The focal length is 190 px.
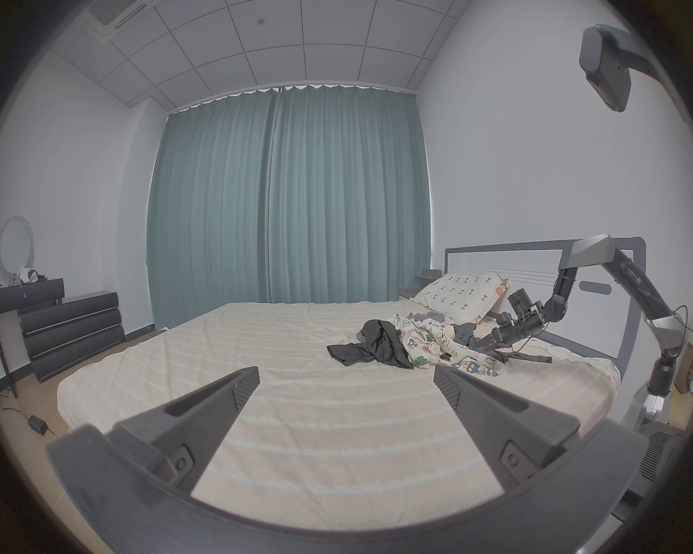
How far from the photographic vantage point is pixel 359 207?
70.43 inches

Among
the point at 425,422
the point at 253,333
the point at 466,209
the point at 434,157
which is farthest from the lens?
the point at 434,157

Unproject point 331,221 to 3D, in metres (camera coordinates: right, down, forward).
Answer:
(-0.127, -0.538, 1.780)

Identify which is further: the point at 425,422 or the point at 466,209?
the point at 466,209

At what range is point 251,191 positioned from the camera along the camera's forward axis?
5.482 ft

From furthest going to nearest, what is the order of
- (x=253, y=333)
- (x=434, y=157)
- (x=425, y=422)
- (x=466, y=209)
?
(x=434, y=157) > (x=466, y=209) > (x=253, y=333) > (x=425, y=422)

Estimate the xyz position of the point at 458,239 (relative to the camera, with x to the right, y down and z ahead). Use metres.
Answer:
(0.953, -0.308, 1.407)

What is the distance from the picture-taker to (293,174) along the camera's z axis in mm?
1703

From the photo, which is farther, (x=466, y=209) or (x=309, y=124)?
(x=309, y=124)

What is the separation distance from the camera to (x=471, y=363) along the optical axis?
514 mm

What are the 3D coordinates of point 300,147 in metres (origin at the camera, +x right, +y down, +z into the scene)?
(-0.466, -1.340, 1.681)

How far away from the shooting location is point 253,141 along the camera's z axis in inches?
63.81

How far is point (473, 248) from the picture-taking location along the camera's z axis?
119.7 cm

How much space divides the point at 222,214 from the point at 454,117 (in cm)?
240.9

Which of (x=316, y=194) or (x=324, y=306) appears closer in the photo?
(x=324, y=306)

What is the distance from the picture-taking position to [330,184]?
1745 millimetres

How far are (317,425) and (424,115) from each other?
2.729 meters

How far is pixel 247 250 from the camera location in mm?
1718

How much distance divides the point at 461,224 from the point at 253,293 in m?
2.009

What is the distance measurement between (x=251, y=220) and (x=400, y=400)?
6.194 feet

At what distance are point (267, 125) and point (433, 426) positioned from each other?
8.552ft

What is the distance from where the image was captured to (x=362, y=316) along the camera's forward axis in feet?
3.834

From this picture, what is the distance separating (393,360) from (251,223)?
5.762 ft
